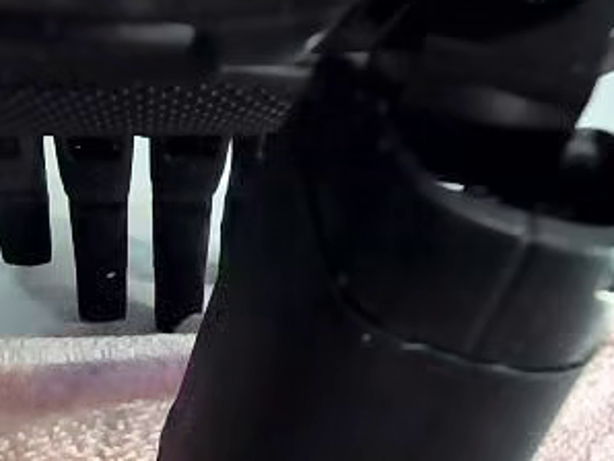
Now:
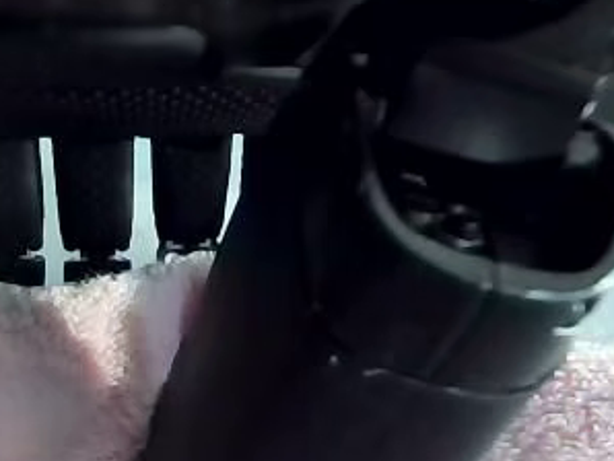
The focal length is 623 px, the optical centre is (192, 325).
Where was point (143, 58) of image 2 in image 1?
on the gripper
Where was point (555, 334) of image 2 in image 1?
on the gripper
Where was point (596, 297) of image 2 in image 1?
on the gripper
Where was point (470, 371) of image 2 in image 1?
on the gripper
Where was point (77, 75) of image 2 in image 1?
on the gripper
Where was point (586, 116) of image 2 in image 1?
on the gripper
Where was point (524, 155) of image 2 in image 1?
on the gripper
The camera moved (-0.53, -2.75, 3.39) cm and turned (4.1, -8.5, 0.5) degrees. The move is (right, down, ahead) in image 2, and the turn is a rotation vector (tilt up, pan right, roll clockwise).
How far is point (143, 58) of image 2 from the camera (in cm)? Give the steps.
Same point in image 1: it moves with the camera, so can't triangulate
Depth ≈ 5.3 cm
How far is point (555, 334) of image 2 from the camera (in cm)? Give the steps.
Same point in image 1: it moves with the camera, so can't triangulate
Depth ≈ 5.3 cm
